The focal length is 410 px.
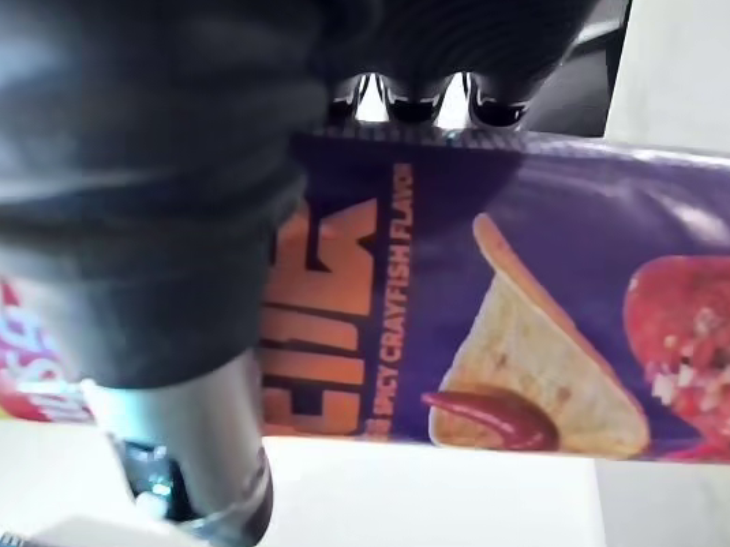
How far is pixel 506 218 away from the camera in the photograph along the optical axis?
0.264 ft

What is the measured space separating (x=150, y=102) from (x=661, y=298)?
0.092 meters

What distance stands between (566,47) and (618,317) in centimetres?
5.1

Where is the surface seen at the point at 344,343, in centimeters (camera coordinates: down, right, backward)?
(1.3, -0.4, -8.0)

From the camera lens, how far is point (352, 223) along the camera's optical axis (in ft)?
0.254

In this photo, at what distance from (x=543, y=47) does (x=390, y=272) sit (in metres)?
0.046

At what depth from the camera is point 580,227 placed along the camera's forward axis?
0.268ft

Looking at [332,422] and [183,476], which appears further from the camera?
[332,422]

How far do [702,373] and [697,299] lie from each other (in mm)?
15

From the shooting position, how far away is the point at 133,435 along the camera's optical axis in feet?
0.195

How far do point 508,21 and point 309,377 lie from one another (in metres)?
0.069

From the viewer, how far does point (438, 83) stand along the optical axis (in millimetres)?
81

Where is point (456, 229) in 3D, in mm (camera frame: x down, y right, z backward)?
(-8, 17, -79)

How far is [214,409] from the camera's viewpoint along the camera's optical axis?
61 millimetres

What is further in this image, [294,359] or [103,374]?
[294,359]

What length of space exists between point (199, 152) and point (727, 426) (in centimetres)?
11.4

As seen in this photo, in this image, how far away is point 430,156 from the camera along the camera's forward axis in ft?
0.262

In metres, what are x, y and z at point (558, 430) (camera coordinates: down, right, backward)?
(0.033, 0.040, -0.090)

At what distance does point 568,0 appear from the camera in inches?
2.50

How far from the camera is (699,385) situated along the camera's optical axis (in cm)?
8.7
